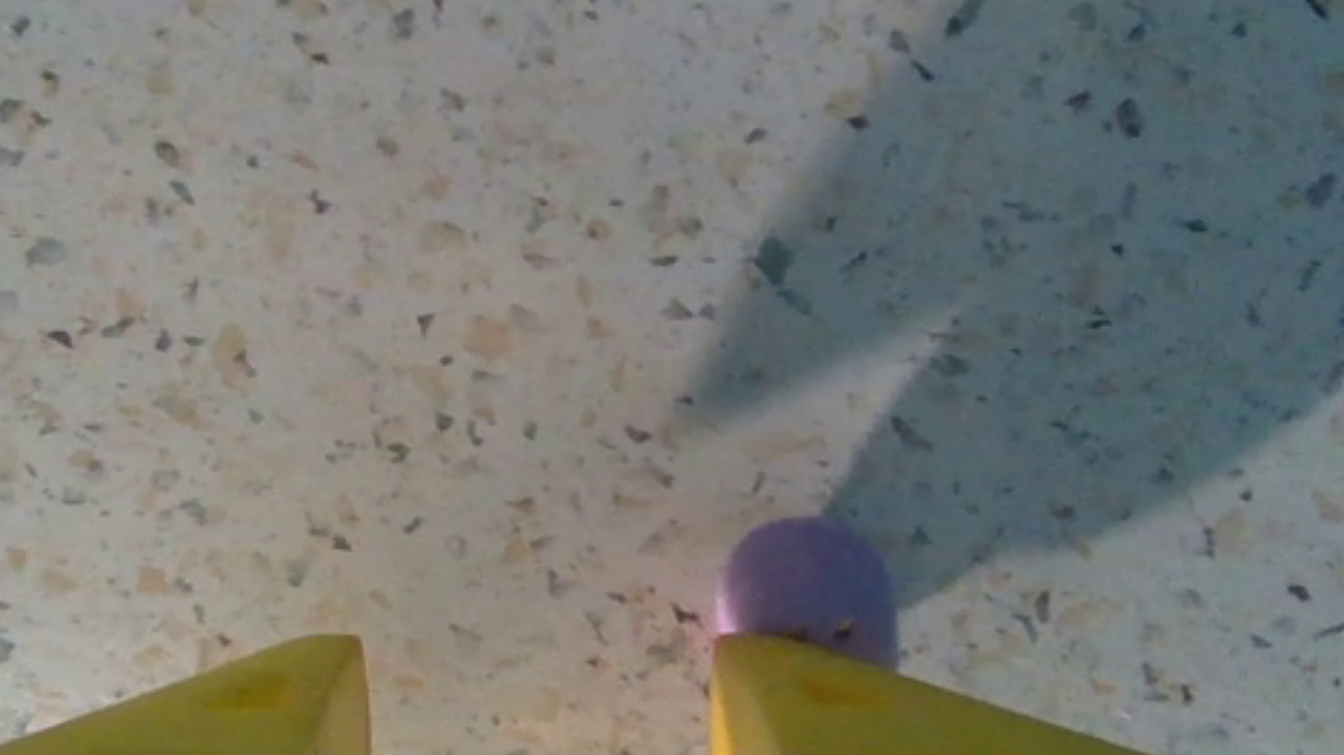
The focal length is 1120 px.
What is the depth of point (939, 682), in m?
0.107
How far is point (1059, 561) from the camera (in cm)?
10.6
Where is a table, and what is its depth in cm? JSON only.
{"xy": [175, 95], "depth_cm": 10.3}
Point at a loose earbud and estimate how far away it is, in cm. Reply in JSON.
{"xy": [804, 587], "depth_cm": 10.0}
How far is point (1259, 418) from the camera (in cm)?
10.4
